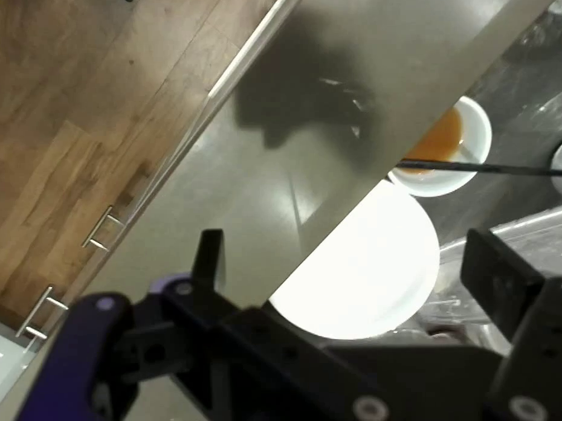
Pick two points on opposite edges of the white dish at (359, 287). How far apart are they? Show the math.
Actual span ≈ 15.0 cm
Edges: (314, 333), (427, 215)
Span in pixels = √((427 − 314)² + (333 − 215)²) = 163 px
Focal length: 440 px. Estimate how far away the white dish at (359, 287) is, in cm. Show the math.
Depth = focal length × actual span / span in pixels = 440 × 15.0 / 163 = 40.5 cm
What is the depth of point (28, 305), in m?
1.433
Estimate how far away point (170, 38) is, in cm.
110.1
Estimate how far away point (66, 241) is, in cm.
134.0
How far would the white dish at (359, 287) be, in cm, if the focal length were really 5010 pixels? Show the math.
Depth = focal length × actual span / span in pixels = 5010 × 15.0 / 163 = 461.0 cm
